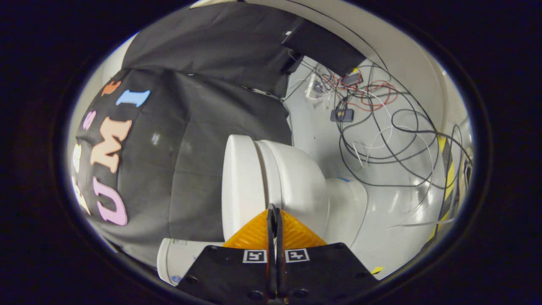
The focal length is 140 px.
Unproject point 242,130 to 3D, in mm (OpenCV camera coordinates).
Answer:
(-191, -191, 816)

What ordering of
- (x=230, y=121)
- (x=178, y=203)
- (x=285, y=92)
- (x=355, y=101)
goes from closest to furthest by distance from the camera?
(x=355, y=101) < (x=178, y=203) < (x=230, y=121) < (x=285, y=92)

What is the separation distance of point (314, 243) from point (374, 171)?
1.193 ft

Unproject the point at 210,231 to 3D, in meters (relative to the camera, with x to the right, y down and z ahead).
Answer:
(-0.310, 0.409, 0.537)

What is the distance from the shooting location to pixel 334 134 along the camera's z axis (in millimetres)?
505

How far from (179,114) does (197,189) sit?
49.8 cm

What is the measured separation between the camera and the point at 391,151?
273 millimetres

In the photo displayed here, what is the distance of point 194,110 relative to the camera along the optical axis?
2.258 feet

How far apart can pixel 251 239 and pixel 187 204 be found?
2.043 ft

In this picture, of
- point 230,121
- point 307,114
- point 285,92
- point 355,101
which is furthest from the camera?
point 285,92

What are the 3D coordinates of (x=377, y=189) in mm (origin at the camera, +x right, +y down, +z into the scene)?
(294, 103, 307)

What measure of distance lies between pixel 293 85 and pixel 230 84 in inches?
17.31

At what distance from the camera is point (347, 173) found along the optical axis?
1.406 feet

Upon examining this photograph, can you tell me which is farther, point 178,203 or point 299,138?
point 299,138

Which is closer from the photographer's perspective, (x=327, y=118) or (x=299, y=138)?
(x=327, y=118)

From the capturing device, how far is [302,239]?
8.5 centimetres

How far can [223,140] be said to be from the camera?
28.98 inches

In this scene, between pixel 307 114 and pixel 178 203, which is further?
pixel 307 114

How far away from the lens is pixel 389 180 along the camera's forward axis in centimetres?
27.2

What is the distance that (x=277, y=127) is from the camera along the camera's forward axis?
2.959 feet

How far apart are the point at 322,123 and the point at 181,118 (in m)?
0.750

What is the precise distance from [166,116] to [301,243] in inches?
34.47

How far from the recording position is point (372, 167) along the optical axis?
0.335 metres
